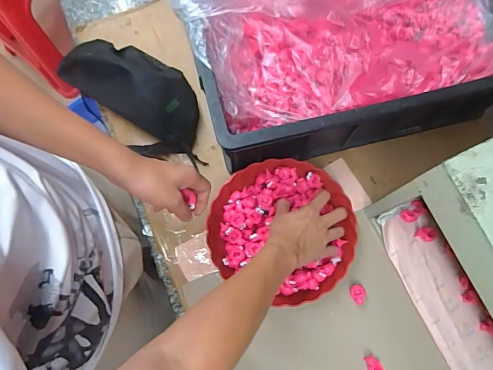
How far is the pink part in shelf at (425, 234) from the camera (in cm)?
63.5
